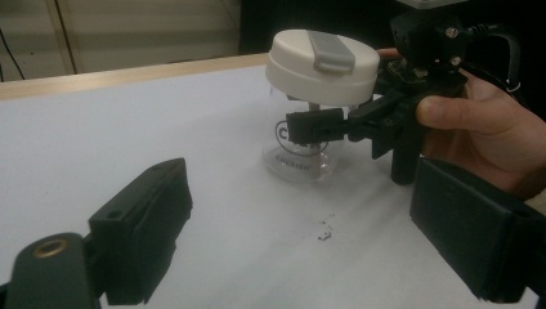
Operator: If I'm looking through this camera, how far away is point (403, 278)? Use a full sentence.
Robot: Looking through the camera, point (403, 278) is about 8 in away.
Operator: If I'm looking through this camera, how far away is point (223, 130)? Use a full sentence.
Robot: Looking through the camera, point (223, 130) is about 12 in away.
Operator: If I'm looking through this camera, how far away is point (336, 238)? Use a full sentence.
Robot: Looking through the camera, point (336, 238) is about 8 in away.
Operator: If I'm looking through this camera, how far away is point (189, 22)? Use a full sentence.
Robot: Looking through the camera, point (189, 22) is about 59 in away.
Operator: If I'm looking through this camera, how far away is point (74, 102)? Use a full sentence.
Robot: Looking through the camera, point (74, 102) is about 12 in away.
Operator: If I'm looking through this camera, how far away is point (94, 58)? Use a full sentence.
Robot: Looking through the camera, point (94, 58) is about 52 in away.
